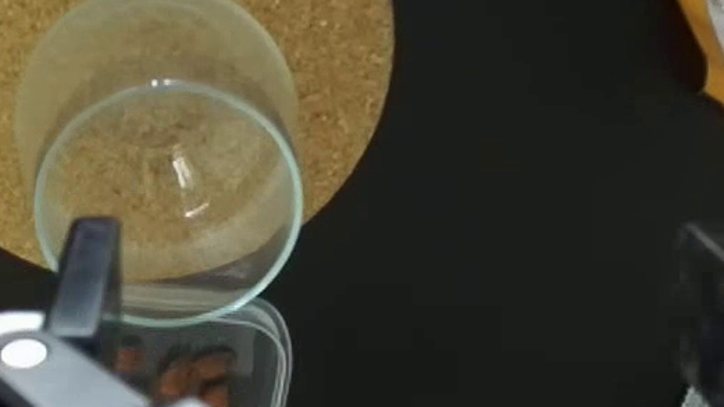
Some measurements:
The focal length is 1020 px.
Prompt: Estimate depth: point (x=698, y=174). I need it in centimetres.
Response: 43.4 centimetres.

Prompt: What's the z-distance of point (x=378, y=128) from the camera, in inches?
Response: Looks like 15.5 inches.

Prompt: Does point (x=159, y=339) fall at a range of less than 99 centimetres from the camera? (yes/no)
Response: Yes.

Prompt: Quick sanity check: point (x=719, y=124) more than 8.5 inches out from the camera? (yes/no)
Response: Yes.

